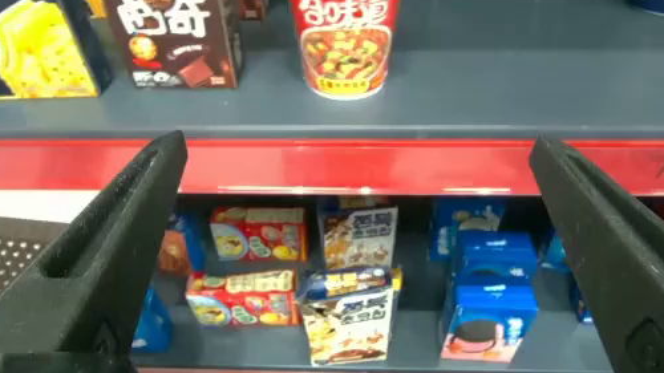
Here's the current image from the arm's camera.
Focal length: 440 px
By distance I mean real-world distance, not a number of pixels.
[INFO] spatial distance point (85,244) to point (272,203): 0.576 metres
[INFO] spatial distance point (462,146) to point (193,246): 0.474 metres
[INFO] spatial distance point (379,231) to point (651,236): 0.522 metres
[INFO] point (193,246) vs point (85,244) nearer camera: point (85,244)
[INFO] depth to point (272,203): 0.663 metres
[INFO] point (651,236)-to-point (379,231) depth gap: 0.519 metres
[INFO] measured depth of point (462,146): 0.313 metres
[INFO] distance from camera to point (376,32): 0.304 metres
